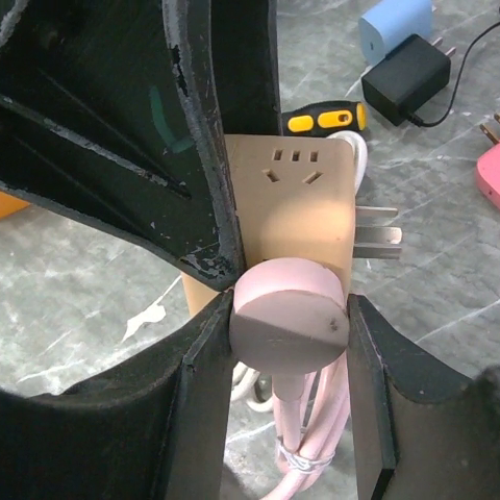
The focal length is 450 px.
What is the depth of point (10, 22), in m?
0.081
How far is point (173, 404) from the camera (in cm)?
7.2
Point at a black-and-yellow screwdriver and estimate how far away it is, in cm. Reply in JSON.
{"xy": [328, 117], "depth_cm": 29.9}
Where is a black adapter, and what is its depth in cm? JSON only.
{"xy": [407, 78], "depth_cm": 29.0}
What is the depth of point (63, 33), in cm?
9.5
